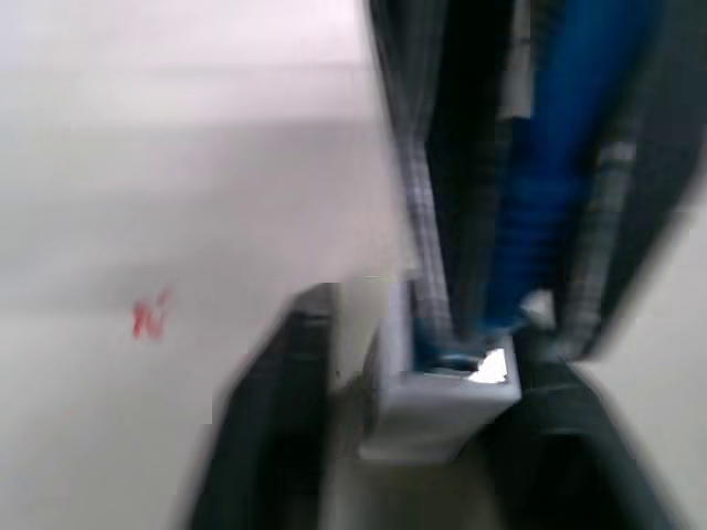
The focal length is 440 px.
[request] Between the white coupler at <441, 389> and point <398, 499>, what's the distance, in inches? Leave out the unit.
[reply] 0.9
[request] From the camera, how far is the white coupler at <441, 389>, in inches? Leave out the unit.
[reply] 2.5
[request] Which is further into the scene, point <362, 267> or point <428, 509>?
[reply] point <362, 267>
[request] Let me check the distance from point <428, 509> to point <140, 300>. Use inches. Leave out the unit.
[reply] 3.0
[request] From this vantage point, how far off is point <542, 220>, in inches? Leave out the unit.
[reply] 2.2
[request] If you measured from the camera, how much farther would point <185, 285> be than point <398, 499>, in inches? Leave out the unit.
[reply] 1.3
